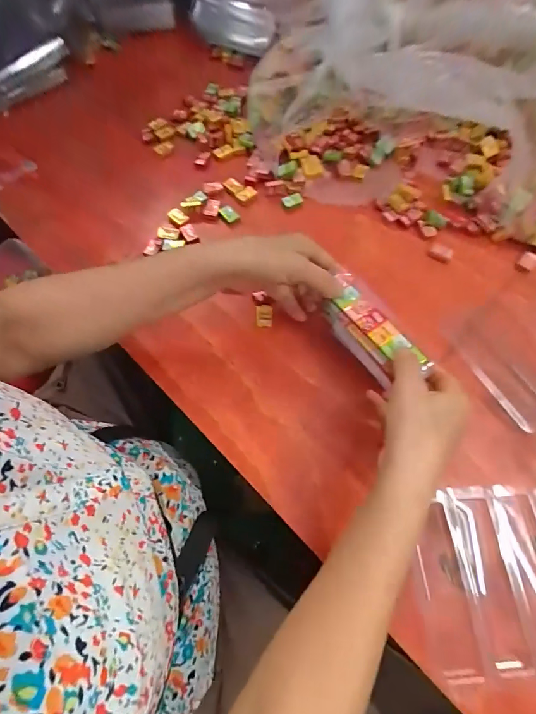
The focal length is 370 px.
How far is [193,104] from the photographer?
0.546 meters

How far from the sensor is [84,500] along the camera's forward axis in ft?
0.843

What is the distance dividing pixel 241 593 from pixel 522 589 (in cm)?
26.9

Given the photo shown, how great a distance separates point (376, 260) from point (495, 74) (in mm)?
228

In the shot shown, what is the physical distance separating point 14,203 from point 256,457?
1.404 feet

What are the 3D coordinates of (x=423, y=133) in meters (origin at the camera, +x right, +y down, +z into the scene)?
(0.206, -0.297, 0.496)

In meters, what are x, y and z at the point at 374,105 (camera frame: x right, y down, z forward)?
(0.131, -0.310, 0.460)

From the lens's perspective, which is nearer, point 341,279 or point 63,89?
point 341,279

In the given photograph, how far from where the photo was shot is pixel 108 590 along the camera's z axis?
22.5 cm

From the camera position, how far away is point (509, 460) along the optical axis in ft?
1.159

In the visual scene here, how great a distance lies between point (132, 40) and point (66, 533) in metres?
0.774

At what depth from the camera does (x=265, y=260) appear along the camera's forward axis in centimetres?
32.6

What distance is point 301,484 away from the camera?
1.143 ft

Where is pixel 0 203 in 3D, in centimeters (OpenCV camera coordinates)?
(-33.9, -19.5, 47.4)

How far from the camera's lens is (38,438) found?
0.856 feet

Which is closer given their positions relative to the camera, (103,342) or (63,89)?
(103,342)

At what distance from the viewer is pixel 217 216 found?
1.553ft

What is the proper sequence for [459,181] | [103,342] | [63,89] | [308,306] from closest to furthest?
[103,342] < [308,306] < [459,181] < [63,89]

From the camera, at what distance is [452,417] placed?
0.282 m

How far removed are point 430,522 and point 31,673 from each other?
298mm

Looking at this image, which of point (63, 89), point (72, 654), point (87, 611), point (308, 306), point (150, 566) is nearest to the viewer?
point (72, 654)

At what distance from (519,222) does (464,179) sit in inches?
3.33

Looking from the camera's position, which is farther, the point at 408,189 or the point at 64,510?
the point at 408,189
